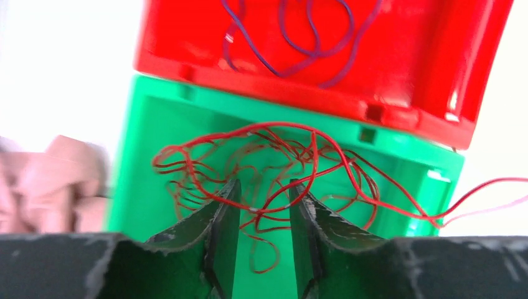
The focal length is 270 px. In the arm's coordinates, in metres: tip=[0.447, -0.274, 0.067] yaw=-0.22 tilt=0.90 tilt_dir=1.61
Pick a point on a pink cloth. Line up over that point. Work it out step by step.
Pink cloth: pixel (50, 180)
Spot straight below the gripper: (285, 174)
Offset right in the image ≈ -0.171 m
Offset up in the image ≈ -0.003 m
Image right, in the arm's axes = (cos(yaw), sin(yaw)) = (cos(-0.22), sin(-0.22)) = (0.976, -0.218)
Image up, in the arm's axes = (-sin(yaw), cos(yaw)) = (0.218, 0.976)
Move = offset right × image right + offset up × image up = -0.171 × (0.976, -0.218) + (-0.003) × (0.218, 0.976) = (-0.168, 0.034) m
Target = tip + move = (0.447, -0.274) + (-0.168, 0.034) = (0.279, -0.240) m
Distance to move = √((-0.168)² + 0.034²) = 0.171 m
Lined up before moving (within 0.02 m)? 0.171 ≥ 0.02, so no
